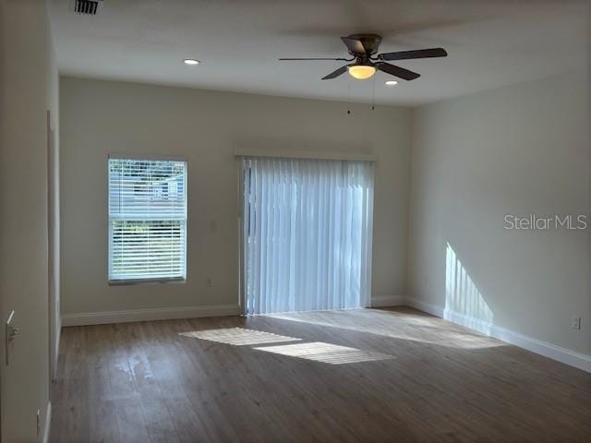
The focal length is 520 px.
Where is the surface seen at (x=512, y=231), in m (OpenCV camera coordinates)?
(2.29, 0.10, 5.48)

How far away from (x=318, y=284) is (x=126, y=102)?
3.21 meters

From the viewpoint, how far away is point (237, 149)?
6.25m

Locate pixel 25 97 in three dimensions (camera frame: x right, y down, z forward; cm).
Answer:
(-113, -52, 218)

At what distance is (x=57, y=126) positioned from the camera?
5055 millimetres

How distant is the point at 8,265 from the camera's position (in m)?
1.73

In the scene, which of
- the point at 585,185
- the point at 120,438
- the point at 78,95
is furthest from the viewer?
the point at 78,95

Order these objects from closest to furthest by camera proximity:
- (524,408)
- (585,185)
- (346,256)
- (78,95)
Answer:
1. (524,408)
2. (585,185)
3. (78,95)
4. (346,256)

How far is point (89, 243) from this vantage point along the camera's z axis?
5754 millimetres

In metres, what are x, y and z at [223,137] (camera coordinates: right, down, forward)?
(-0.87, -1.00, 6.25)

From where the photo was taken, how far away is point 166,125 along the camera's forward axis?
6.00 meters

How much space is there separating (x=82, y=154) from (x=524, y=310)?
16.3 ft

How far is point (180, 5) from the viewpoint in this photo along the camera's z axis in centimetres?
330

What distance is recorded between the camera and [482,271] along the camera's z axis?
590 centimetres

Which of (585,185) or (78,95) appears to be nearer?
(585,185)

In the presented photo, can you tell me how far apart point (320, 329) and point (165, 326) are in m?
1.74

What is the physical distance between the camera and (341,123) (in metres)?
6.81

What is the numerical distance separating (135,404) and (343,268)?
3.70 metres

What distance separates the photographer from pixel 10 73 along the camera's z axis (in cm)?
179

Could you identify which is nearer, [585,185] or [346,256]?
[585,185]

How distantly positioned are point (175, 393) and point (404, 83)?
12.5ft

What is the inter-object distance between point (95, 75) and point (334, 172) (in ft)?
9.98

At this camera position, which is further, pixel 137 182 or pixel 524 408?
pixel 137 182
